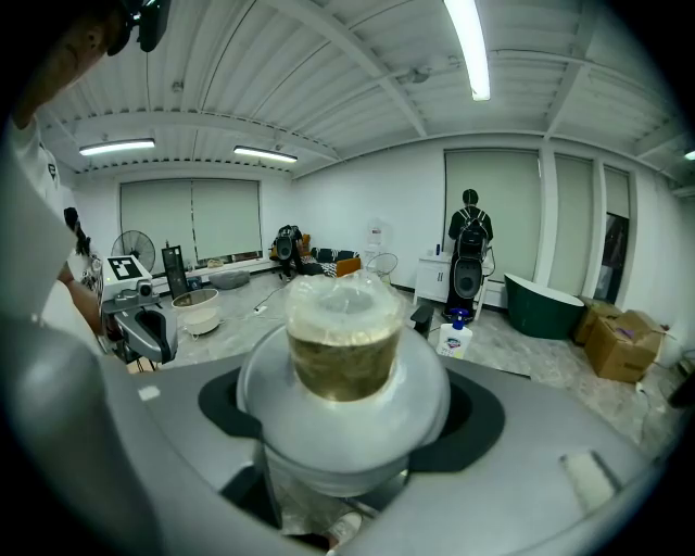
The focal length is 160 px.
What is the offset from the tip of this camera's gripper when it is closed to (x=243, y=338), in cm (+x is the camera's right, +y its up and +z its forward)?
(-123.4, -72.7, 158.3)

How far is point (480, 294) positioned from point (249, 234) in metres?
5.355

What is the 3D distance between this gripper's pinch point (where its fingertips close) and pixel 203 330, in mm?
2473

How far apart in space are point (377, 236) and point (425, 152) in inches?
70.59

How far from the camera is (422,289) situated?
2.374 meters

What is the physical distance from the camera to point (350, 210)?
3584mm

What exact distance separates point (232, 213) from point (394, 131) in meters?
4.276

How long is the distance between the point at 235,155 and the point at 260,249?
259.7cm

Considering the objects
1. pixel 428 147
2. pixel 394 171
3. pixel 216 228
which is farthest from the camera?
pixel 216 228

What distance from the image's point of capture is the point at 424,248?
108.45 inches

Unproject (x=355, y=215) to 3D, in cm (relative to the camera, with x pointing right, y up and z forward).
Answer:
(17.1, 127.4, 352.1)

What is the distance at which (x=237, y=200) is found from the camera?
3.743 metres

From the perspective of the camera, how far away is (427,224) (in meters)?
2.643

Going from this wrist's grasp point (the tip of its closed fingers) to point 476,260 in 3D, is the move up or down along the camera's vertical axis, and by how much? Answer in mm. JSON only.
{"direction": "up", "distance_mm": 198}

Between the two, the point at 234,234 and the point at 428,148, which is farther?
the point at 234,234

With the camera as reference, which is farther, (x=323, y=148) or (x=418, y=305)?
(x=323, y=148)

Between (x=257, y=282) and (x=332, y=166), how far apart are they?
3.378 m

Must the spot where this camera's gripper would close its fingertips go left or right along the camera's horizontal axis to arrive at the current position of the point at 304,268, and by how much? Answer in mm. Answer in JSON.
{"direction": "left", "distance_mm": 1052}

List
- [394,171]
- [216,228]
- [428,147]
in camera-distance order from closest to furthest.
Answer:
[428,147], [394,171], [216,228]

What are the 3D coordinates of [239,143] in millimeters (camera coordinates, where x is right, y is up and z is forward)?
(-2113, 2517, 2350)

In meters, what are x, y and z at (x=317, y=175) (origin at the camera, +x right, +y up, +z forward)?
(-0.814, 2.623, 3.994)

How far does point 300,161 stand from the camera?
3.702 metres

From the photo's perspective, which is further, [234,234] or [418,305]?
[234,234]

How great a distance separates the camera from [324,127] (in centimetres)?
225.3

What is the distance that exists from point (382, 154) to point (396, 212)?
1243mm

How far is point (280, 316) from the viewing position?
221.7cm

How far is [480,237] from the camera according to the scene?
1507 mm
